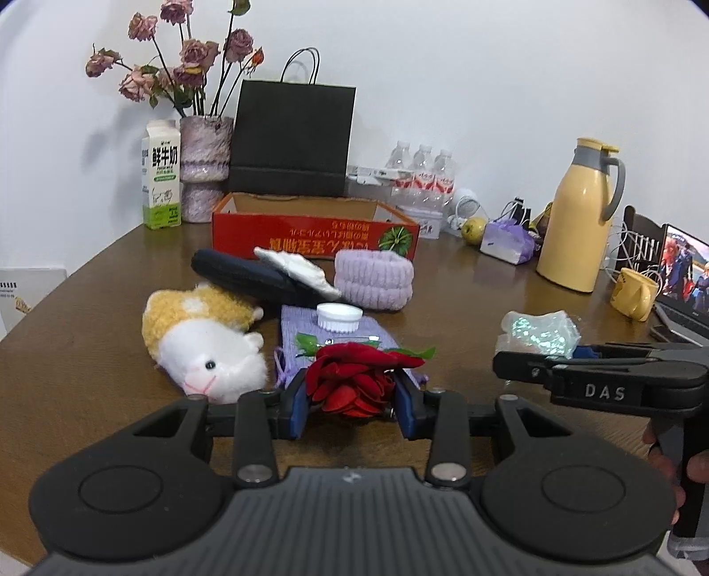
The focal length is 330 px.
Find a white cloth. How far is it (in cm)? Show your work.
Pixel: (297, 268)
Edge pixels: (268, 250), (341, 294)
Apparent span = sqrt((341 - 268)^2 + (294 - 250)^2) = 85 px
Physical span ≈ 8.7 cm
Distance = focal length * physical span / apparent span = 330 * 8.7 / 85 = 33.8 cm
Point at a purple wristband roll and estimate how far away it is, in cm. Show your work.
Pixel: (375, 284)
Edge pixels: (334, 278), (412, 282)
Apparent span = sqrt((412 - 334)^2 + (282 - 278)^2) = 78 px
Physical span ≈ 8.9 cm
Distance = focal length * physical span / apparent span = 330 * 8.9 / 78 = 37.7 cm
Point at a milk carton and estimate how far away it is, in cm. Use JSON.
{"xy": [162, 182], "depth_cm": 57.3}
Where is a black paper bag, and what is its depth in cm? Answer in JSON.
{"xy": [293, 142], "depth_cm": 64.2}
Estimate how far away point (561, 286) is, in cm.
57.1
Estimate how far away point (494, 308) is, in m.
0.426
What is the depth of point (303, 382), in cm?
12.1
